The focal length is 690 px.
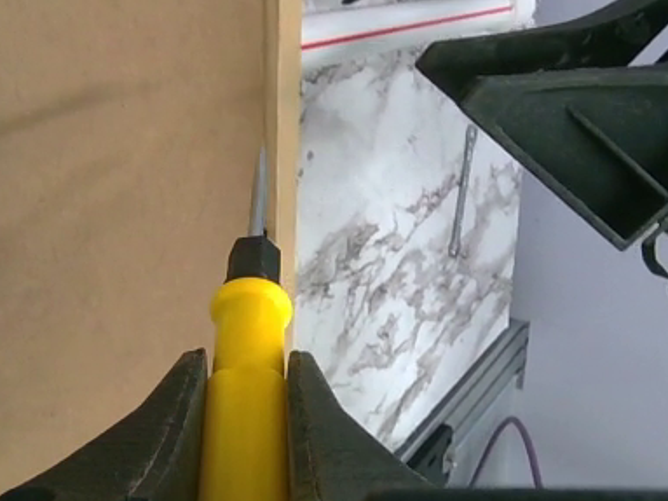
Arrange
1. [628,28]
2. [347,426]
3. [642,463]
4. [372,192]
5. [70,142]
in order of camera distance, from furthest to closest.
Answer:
[642,463] → [372,192] → [628,28] → [70,142] → [347,426]

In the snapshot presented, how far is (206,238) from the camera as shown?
0.27 m

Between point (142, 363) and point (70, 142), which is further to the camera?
point (142, 363)

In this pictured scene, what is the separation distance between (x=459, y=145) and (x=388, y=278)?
13.5cm

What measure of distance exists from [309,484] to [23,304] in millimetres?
158

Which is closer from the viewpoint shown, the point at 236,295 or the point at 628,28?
the point at 236,295

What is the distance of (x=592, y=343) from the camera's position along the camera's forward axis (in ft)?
2.54

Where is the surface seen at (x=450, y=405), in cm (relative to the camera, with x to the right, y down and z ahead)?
(11.1, 14.9, 66.0)

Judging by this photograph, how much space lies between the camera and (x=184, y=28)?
9.16 inches

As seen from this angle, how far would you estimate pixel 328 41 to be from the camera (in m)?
0.33

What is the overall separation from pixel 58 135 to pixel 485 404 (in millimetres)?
634

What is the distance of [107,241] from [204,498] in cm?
14.0

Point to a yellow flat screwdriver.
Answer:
(245, 446)

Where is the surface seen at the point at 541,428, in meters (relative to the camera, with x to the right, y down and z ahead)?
(0.252, 0.218, 0.844)

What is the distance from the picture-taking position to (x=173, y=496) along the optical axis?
0.08 m

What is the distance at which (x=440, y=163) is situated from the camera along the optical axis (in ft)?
1.73

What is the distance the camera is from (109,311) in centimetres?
23.8

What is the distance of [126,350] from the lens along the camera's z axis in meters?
0.25
